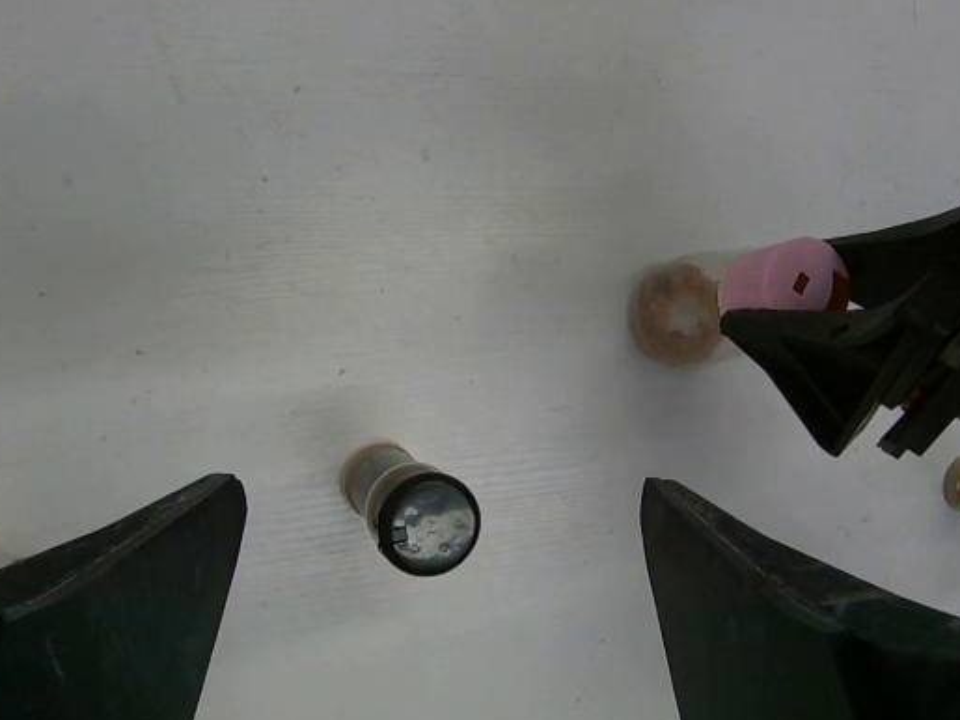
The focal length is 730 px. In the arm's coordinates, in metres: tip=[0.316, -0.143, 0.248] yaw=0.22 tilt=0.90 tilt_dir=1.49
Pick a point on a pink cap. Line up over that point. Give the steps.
Pink cap: pixel (800, 273)
Spot straight below the gripper: (297, 428)
Error right in the image ~ 0.206 m
Error up in the image ~ 0.072 m
Image right, in the arm's axes = (cos(yaw), sin(yaw)) = (cos(0.22), sin(0.22)) = (0.976, 0.218)
Image up, in the arm's axes = (-sin(yaw), cos(yaw)) = (-0.218, 0.976)
Move = error right * image right + error up * image up = 0.206 * (0.976, 0.218) + 0.072 * (-0.218, 0.976) = (0.185, 0.115) m
New position = tip + move = (0.316, -0.143) + (0.185, 0.115) = (0.501, -0.028) m
Length of the move = sqrt(0.185**2 + 0.115**2) = 0.218 m
Lined up to begin with (within 0.02 m)? 0.218 >= 0.02, so no
